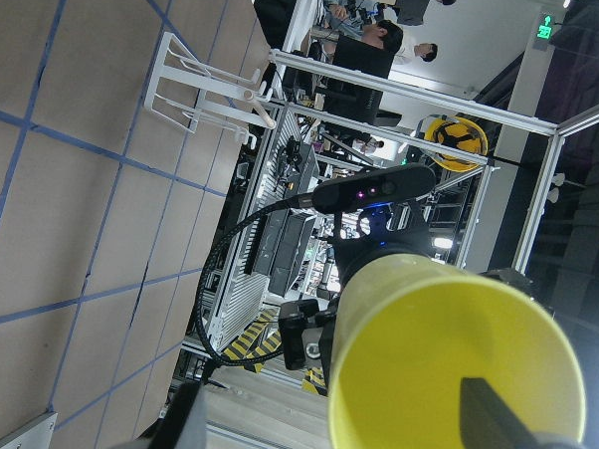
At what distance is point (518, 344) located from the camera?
0.171 metres

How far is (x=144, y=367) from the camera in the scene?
117.0 cm

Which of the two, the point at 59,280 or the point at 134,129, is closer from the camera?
the point at 59,280

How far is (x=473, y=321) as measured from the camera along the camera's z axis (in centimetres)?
19.0

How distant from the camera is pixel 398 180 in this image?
320 millimetres

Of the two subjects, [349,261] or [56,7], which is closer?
[349,261]

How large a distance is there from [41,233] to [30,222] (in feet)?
0.098

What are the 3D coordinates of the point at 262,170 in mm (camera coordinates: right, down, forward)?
(-157, -226, 1944)

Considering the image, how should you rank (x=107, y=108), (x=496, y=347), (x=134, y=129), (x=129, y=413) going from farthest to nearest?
(x=129, y=413) → (x=134, y=129) → (x=107, y=108) → (x=496, y=347)

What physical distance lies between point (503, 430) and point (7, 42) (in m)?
0.537

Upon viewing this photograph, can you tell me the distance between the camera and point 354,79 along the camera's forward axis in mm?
1487

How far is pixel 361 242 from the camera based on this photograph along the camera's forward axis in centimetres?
32.7

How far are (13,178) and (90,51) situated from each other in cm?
19.1

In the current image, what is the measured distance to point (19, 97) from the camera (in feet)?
1.623

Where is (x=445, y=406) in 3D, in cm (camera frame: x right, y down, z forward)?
(6.1, 7.6, 19.3)

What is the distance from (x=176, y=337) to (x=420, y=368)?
4.208 ft

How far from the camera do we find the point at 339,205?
0.325m

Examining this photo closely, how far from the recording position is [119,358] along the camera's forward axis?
996mm

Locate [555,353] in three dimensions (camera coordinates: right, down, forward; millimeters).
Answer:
(87, 44, 156)

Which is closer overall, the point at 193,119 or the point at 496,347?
the point at 496,347

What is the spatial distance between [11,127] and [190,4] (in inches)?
17.89

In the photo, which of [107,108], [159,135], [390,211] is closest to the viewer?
[390,211]
